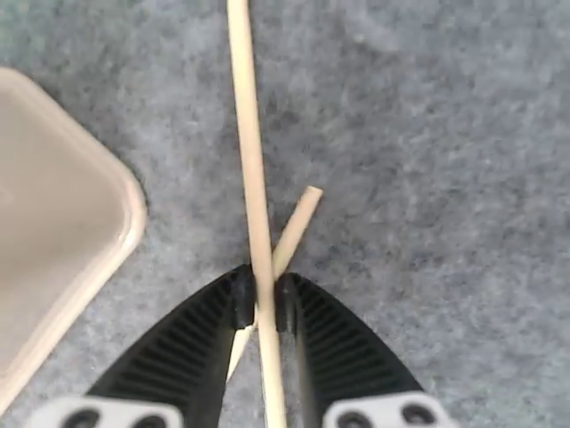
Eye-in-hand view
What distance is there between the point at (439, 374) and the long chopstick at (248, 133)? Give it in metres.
0.09 m
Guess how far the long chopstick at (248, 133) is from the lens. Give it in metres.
0.11 m
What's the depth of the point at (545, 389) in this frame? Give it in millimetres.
116 mm
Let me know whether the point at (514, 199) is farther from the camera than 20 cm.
no
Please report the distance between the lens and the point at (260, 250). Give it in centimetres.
12 cm
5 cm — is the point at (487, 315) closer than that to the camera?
no
